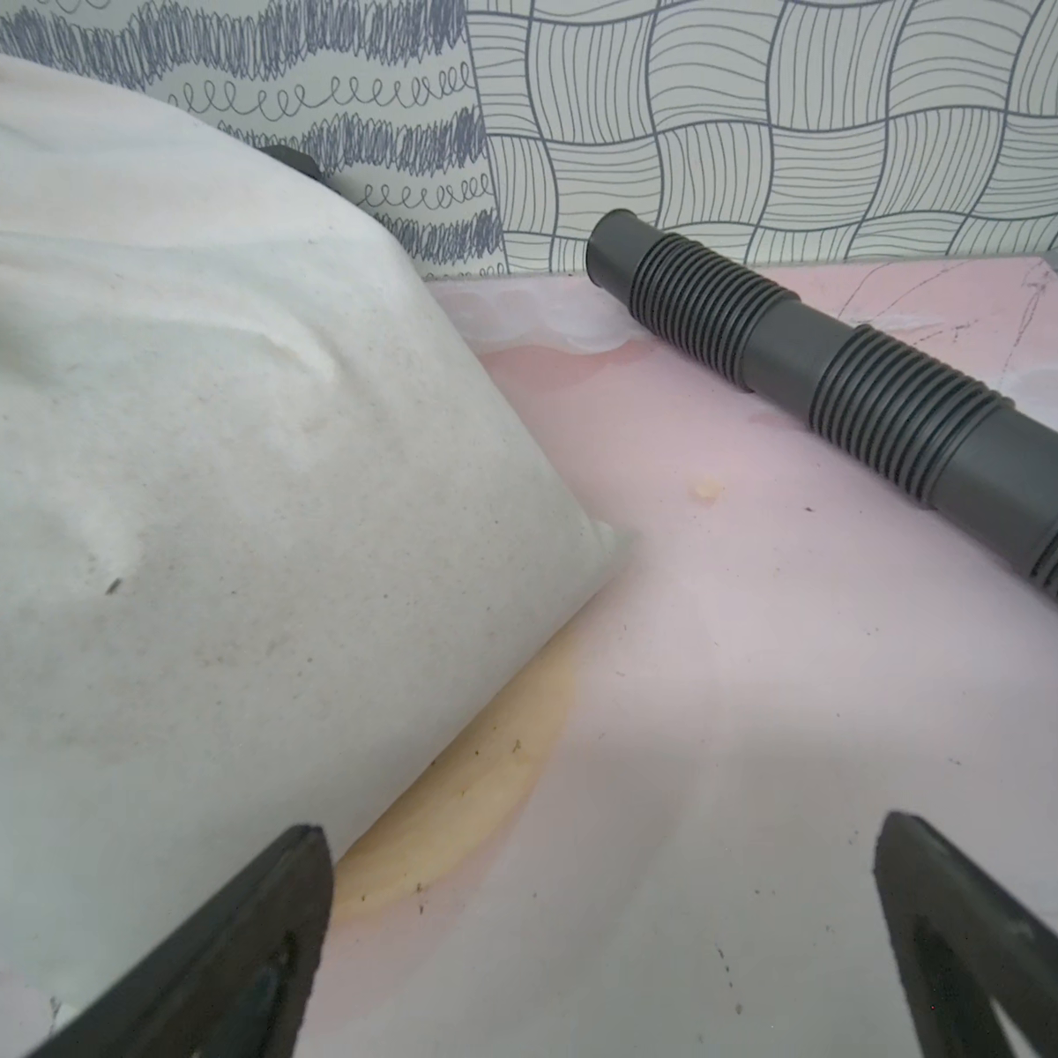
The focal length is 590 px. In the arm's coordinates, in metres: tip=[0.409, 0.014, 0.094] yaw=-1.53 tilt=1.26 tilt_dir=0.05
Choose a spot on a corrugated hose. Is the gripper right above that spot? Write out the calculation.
Corrugated hose: pixel (885, 395)
Going straight down, the gripper lands at: (615, 968)
Error right in the image ≈ 0.109 m
Error up in the image ≈ 0.164 m
Image right, in the arm's axes = (cos(yaw), sin(yaw)) = (cos(-1.53), sin(-1.53)) = (0.041, -0.999)
Image up, in the arm's axes = (-sin(yaw), cos(yaw)) = (0.999, 0.041)
Move = error right × image right + error up × image up = 0.109 × (0.041, -0.999) + 0.164 × (0.999, 0.041) = (0.168, -0.102) m
New position = tip + move = (0.409, 0.014) + (0.168, -0.102) = (0.577, -0.088) m
Distance to move = √(0.168² + (-0.102)²) = 0.197 m
Lined up (within 0.02 m)? 0.197 ≥ 0.02, so no
